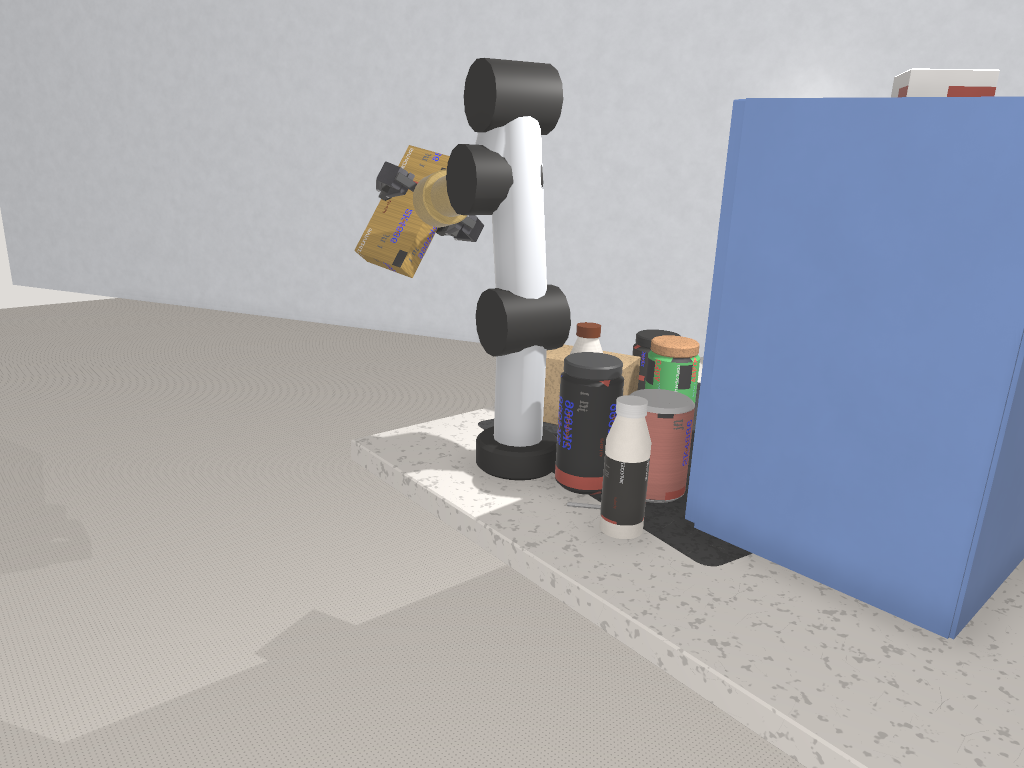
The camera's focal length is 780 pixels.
<question>How far is the jar at column 586, row 419 away from point column 411, row 595? Answer in feet. Round it.</question>
<answer>Roughly 4ft.</answer>
<question>From the camera's point of view, how much farther is point column 213, row 531 than point column 379, row 186? Answer in feet. Round it.</question>
<answer>Just about 3ft.</answer>
<question>What's the distance from my viewpoint to the box at column 399, row 221? Answer in feet. Round it.</question>
<answer>Its depth is about 4ft.</answer>
